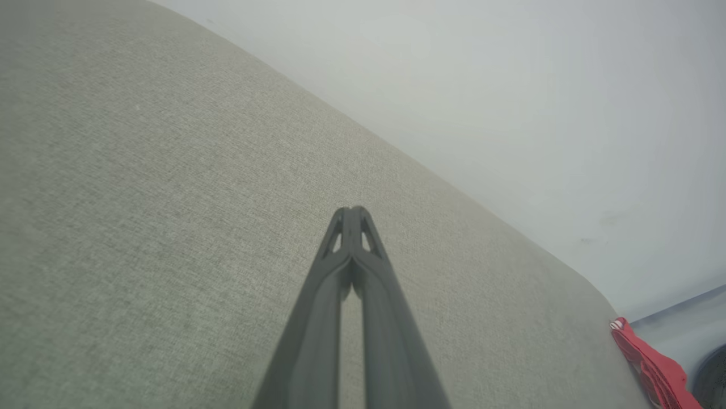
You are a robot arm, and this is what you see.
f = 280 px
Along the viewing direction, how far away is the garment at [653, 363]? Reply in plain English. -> Measured from the camera, the garment at [653, 363] is 39.4 cm away.
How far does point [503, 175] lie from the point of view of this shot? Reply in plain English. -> From the viewpoint of this photo, point [503, 175] is 71.1 cm away.
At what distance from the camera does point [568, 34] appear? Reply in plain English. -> The distance from the camera to point [568, 34] comes out to 52.2 cm.
